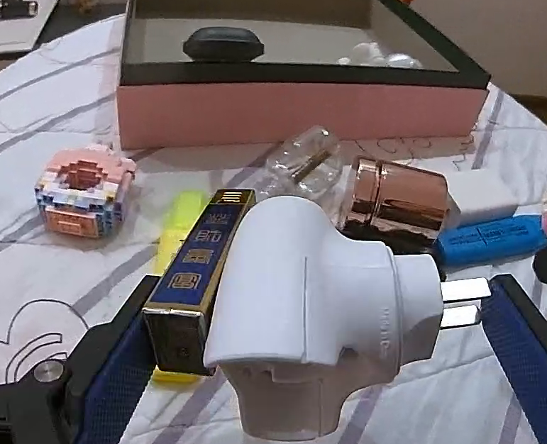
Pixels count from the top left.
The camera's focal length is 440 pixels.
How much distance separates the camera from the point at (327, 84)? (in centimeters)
27 cm
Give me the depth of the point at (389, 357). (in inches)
4 in
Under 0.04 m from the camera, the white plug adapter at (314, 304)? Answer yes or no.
no
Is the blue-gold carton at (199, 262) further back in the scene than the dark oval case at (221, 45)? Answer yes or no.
no
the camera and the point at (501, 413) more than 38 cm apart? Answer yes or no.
no
